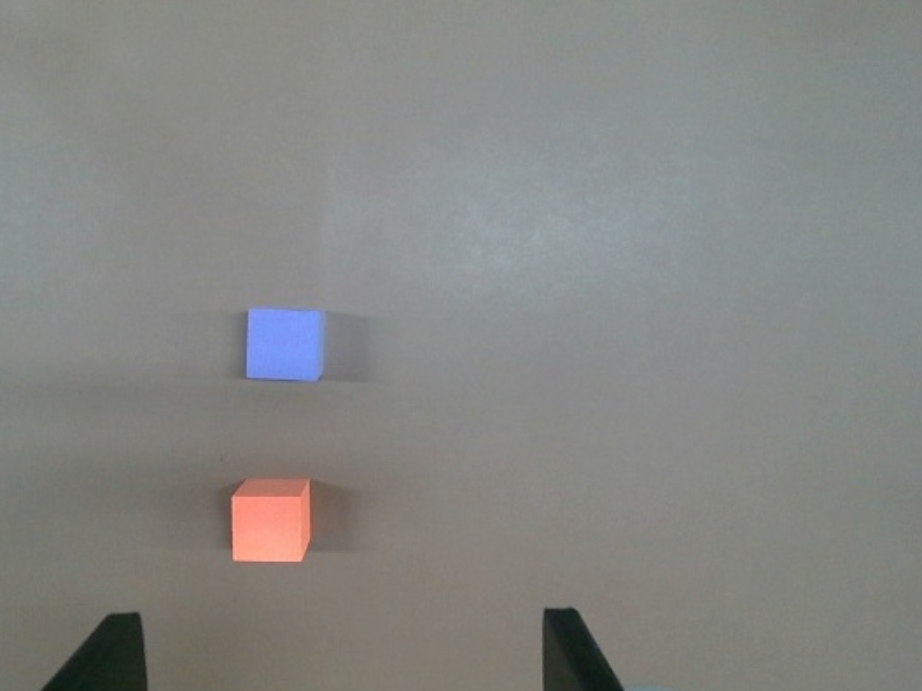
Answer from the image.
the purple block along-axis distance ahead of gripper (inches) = 17
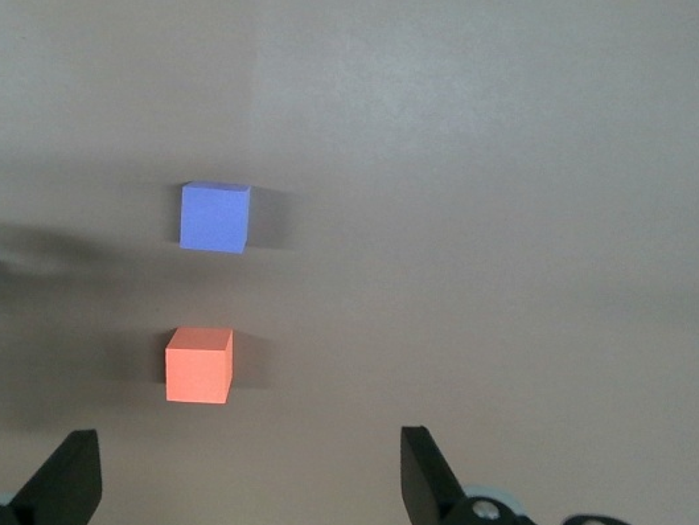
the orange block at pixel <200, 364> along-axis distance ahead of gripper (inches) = 14
